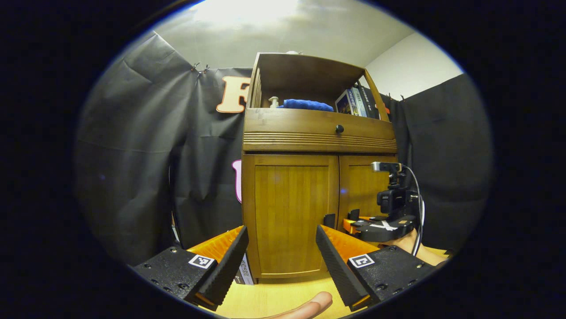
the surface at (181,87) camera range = 534 mm
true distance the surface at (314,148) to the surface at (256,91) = 402 mm
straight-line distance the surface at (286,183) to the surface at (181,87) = 802 mm
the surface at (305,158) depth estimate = 373 mm
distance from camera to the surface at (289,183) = 366 mm
